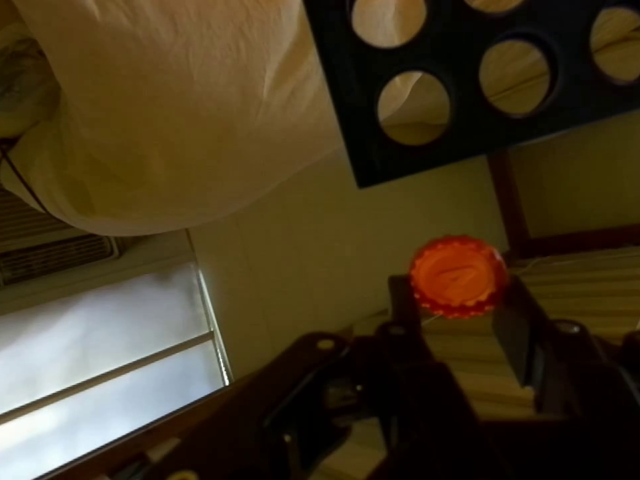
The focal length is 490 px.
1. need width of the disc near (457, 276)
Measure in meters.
0.032 meters
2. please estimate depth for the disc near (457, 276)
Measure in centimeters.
15.8 centimeters
